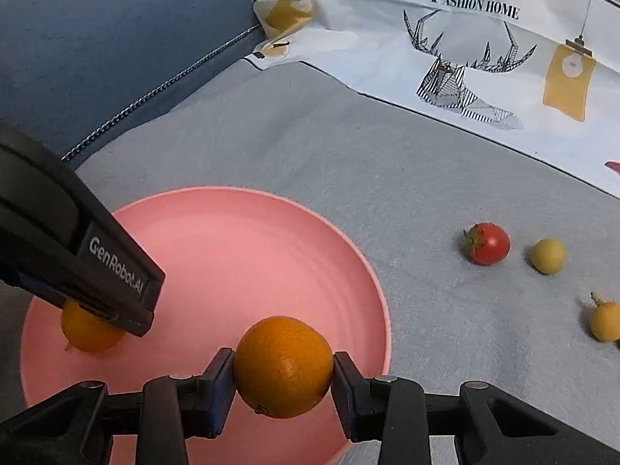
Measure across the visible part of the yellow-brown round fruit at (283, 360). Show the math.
Real span ≈ 3.3 cm
Endpoints: (269, 417), (295, 319)
Span in pixels = sqrt((295 - 269)^2 + (417 - 319)^2) = 101 px
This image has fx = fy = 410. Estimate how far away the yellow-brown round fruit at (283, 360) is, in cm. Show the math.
Distance = focal length * real span / span in pixels = 410 * 3.3 / 101 = 13.4 cm
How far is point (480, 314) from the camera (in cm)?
24.1
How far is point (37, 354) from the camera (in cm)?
19.3
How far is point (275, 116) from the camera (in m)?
0.364
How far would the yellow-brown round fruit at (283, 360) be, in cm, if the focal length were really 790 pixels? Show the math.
Distance = focal length * real span / span in pixels = 790 * 3.3 / 101 = 25.8 cm
